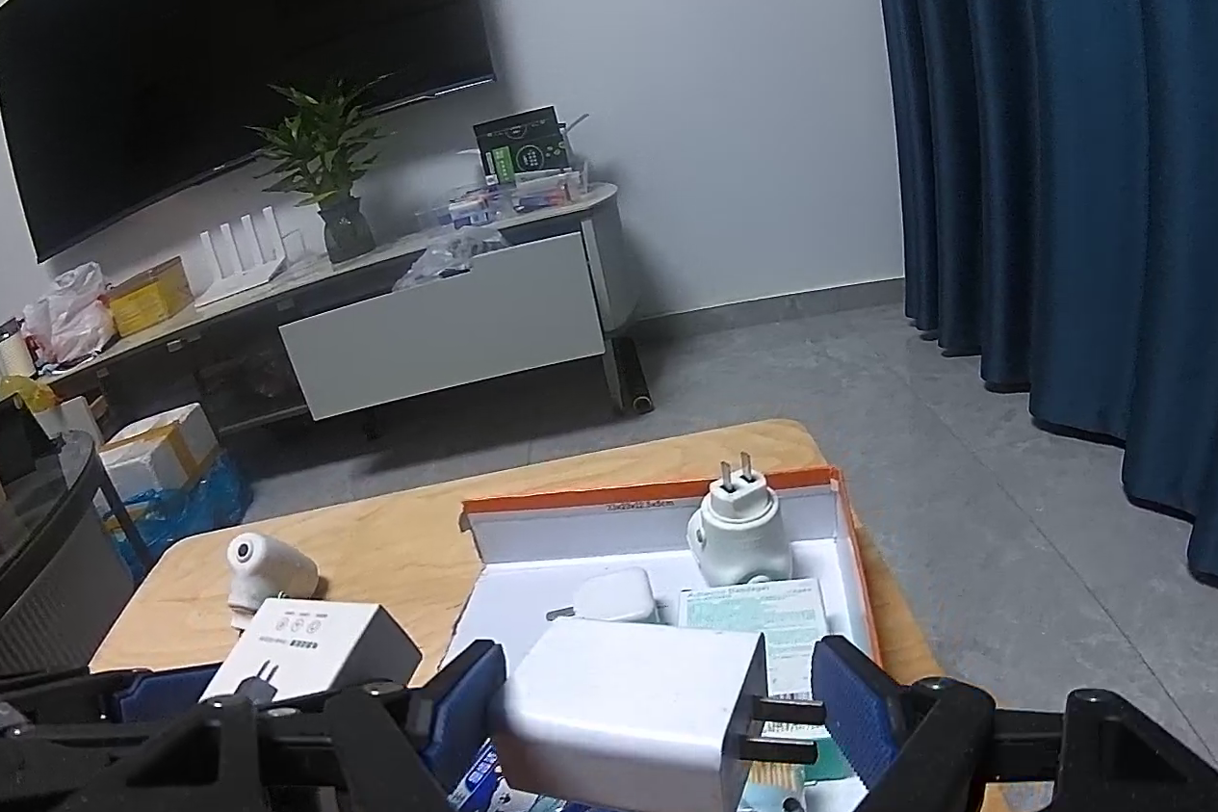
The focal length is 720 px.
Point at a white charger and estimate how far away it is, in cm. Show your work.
Location: (629, 719)
Opposite edges: (493, 708), (762, 731)
Apparent span = √((762 − 493)² + (731 − 708)²) = 270 px
True span ≈ 4.6 cm
Depth = focal length × true span / apparent span = 720 × 4.6 / 270 = 12.3 cm
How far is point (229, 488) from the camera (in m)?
1.45
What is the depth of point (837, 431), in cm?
129.6
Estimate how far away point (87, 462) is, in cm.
68.4
